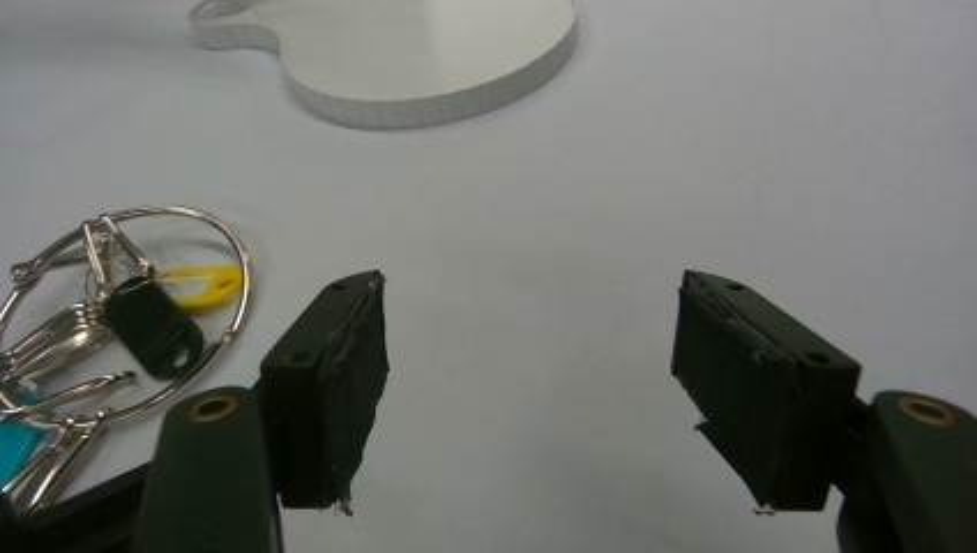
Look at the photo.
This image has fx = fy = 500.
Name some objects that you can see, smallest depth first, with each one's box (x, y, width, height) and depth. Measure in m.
1. black key tag: [104, 276, 99, 104], 0.171 m
2. metal ring: [0, 205, 251, 224], 0.182 m
3. yellow key tag: [161, 265, 81, 46], 0.192 m
4. white board: [191, 0, 385, 129], 0.264 m

